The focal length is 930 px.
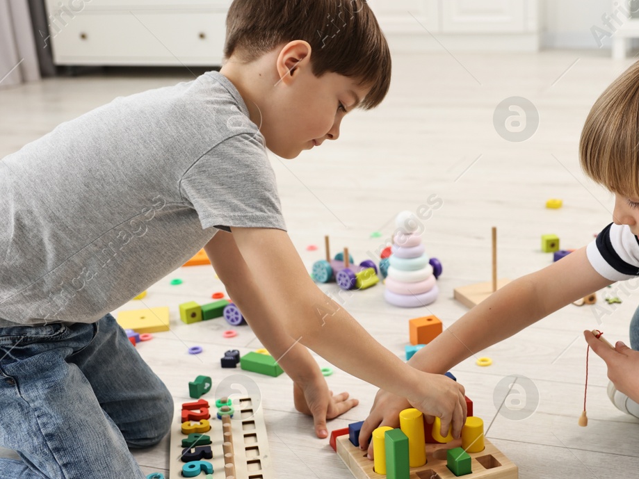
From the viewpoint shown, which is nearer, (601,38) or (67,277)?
(67,277)

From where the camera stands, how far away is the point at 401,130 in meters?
2.58

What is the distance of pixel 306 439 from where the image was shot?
1.08m

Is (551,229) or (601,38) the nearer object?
(551,229)

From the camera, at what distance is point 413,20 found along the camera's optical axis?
3962 millimetres

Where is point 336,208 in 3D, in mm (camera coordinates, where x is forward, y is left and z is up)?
(1920, -35, 64)

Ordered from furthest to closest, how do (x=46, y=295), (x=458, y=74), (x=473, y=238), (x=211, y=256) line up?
1. (x=458, y=74)
2. (x=473, y=238)
3. (x=211, y=256)
4. (x=46, y=295)

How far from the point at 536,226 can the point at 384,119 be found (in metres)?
1.08

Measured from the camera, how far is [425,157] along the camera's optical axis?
2274mm

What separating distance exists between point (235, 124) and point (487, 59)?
3.01 meters

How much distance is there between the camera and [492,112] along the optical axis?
107 inches

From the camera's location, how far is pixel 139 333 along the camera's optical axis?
1.40 m

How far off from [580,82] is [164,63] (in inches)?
61.1

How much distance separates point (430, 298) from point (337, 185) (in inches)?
27.4

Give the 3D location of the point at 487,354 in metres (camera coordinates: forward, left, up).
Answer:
(1.25, -0.23, -0.16)

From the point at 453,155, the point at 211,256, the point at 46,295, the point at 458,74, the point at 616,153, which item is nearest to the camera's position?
the point at 616,153

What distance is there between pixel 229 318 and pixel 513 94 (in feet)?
5.95

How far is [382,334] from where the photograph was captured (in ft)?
4.40

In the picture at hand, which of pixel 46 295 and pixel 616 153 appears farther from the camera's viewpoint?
pixel 46 295

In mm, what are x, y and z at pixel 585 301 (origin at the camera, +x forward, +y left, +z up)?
(1385, -402, -93)

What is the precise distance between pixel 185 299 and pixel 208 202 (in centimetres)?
71

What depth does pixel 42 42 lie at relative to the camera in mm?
3810

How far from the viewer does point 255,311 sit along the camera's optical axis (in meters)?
1.12
